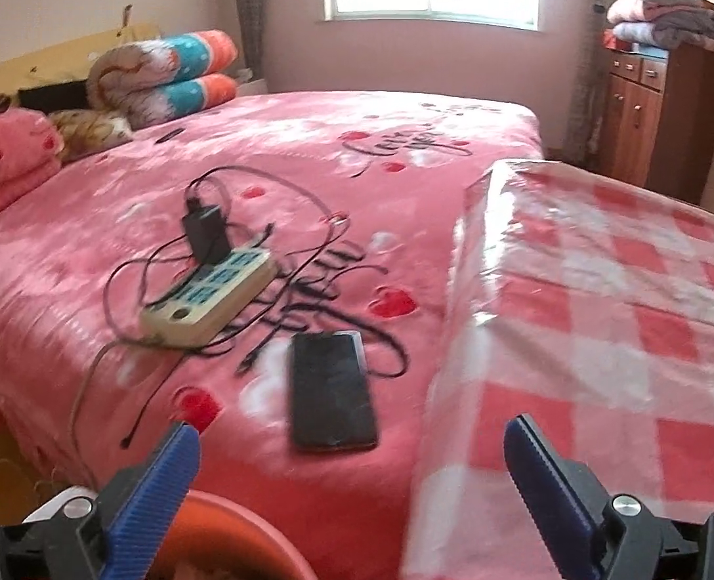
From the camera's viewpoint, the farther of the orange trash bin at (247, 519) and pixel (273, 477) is pixel (273, 477).
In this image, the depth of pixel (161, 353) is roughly 14.7 inches.
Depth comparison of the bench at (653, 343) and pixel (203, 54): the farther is pixel (203, 54).
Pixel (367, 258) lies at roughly 19.9 inches from the camera.
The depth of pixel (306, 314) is 16.6 inches.
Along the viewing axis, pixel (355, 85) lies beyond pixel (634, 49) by 46.5 inches.
